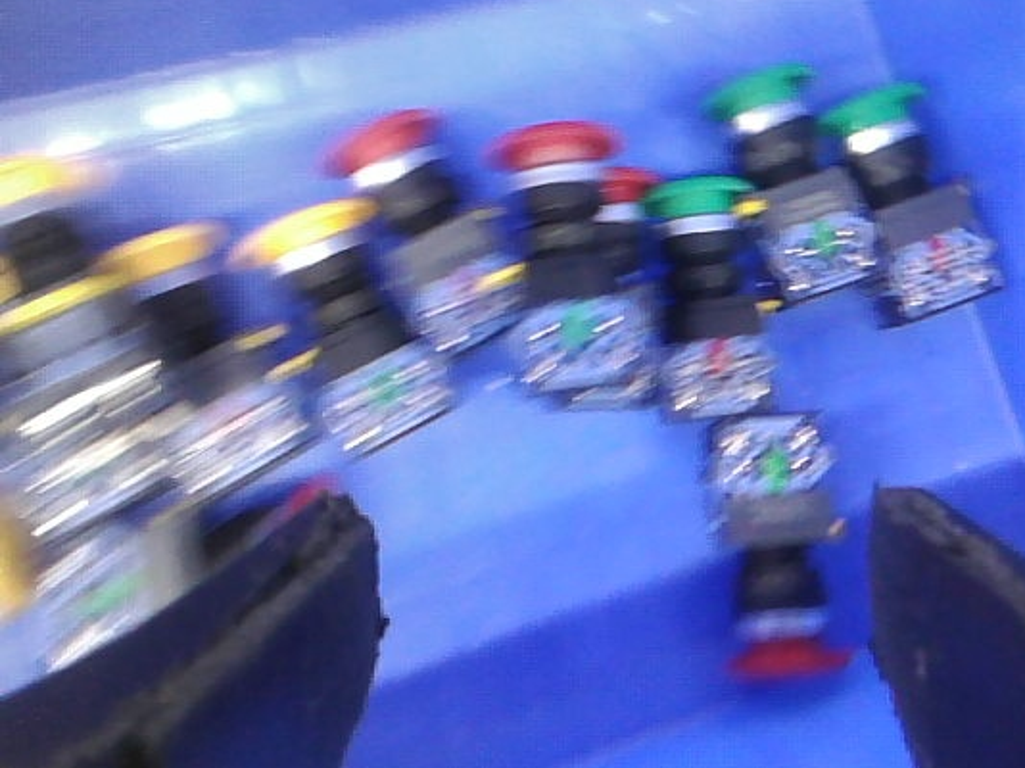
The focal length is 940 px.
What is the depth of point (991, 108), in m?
0.300
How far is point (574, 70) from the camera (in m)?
0.336
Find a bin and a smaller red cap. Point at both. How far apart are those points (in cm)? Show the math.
Bin: pixel (557, 699), depth ≈ 29.8 cm
Smaller red cap: pixel (404, 131), depth ≈ 29.3 cm
Difference across the image ≈ 18.4 cm
Depth difference = 29.8 − 29.3 = 0.5 cm
Total distance = √(difference across the image² + depth difference²) = √(18.4² + 0.5²) = 18.4 cm
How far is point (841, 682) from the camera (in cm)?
29.1
